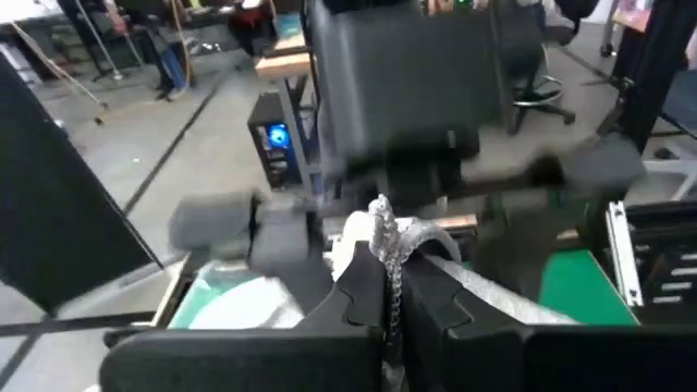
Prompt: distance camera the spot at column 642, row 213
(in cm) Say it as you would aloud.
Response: sixty-two centimetres

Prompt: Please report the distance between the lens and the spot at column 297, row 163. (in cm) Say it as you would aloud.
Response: two hundred five centimetres

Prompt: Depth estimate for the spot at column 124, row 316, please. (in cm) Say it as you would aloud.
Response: one hundred sixty-six centimetres

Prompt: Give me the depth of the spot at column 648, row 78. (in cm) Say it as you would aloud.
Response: forty-one centimetres

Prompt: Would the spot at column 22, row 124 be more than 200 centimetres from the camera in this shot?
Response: no

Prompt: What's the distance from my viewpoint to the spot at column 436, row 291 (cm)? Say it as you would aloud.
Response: seven centimetres

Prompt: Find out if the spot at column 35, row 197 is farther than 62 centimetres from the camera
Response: yes

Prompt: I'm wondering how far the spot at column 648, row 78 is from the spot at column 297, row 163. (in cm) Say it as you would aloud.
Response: one hundred seventy-seven centimetres

